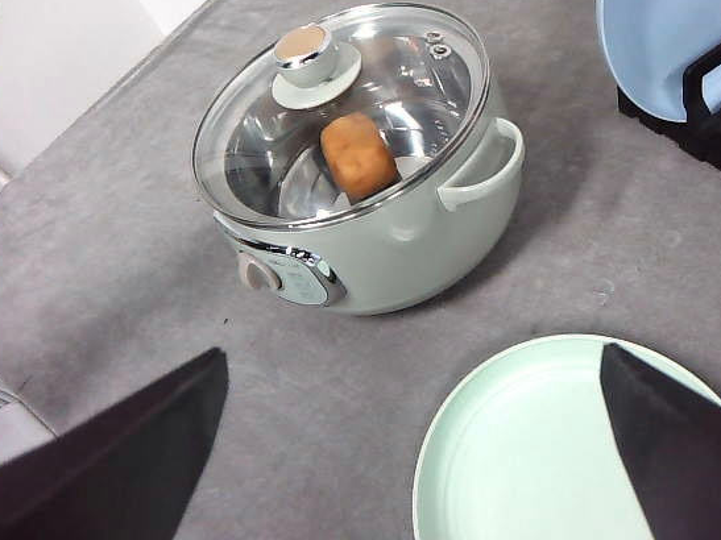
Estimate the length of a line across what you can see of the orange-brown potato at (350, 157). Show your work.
Real size ≈ 4.9 cm
Endpoints: (330, 168), (384, 141)
Apparent size = √((384 − 330)² + (168 − 141)²) = 60 px
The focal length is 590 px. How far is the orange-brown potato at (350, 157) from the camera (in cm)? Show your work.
Distance from the camera = focal length × real size / apparent size = 590 × 4.9 / 60 = 48.2 cm
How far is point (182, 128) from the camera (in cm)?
75.4
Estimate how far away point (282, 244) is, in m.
0.408
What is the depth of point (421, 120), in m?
0.533
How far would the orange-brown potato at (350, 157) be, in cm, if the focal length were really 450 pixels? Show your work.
Distance from the camera = focal length × real size / apparent size = 450 × 4.9 / 60 = 36.8 cm
